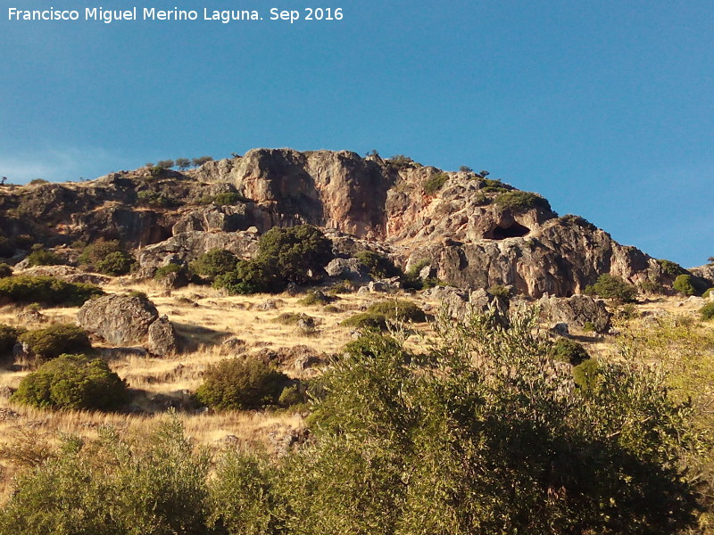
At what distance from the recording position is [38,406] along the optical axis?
1689cm

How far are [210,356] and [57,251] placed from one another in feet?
145

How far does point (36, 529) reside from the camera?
7891 mm

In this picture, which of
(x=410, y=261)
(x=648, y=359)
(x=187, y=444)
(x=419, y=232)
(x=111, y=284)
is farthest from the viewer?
(x=419, y=232)

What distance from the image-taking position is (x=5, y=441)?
1342cm

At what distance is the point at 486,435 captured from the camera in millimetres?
7730

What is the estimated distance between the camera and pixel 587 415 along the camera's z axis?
9.02m

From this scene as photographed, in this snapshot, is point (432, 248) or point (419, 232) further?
point (419, 232)

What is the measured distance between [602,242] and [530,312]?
2563 inches

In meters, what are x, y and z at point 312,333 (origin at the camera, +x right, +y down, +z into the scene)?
(-2.65, 3.94, 30.38)

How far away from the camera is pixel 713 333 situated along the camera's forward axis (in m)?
18.7

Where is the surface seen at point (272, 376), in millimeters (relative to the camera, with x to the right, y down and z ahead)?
(-3560, 4615, 21344)

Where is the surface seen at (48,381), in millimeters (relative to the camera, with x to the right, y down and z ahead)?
(-11014, 4065, 18062)

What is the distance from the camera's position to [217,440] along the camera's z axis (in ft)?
52.4

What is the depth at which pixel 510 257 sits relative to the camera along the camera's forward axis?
62688mm

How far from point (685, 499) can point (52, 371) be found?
64.2ft

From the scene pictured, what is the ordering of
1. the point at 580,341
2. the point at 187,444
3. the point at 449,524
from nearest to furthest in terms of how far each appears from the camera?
the point at 449,524 < the point at 187,444 < the point at 580,341

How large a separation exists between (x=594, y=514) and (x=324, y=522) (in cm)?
426

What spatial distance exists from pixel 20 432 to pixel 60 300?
75.5 ft

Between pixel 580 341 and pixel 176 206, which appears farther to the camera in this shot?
pixel 176 206

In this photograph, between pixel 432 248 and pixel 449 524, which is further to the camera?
pixel 432 248

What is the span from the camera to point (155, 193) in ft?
244

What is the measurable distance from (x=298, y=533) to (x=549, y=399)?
496cm
